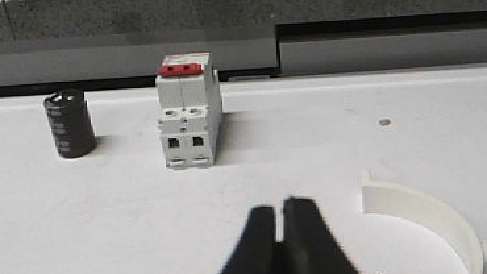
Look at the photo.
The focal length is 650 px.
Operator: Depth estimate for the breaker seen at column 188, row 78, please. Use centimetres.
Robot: That's 46.4 cm.
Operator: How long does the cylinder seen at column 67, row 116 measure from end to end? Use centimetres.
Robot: Maybe 5.2 cm.
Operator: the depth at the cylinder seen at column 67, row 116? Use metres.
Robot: About 0.490 m from the camera.
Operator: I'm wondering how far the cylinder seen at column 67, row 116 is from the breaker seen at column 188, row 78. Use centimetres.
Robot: ~10.2 cm
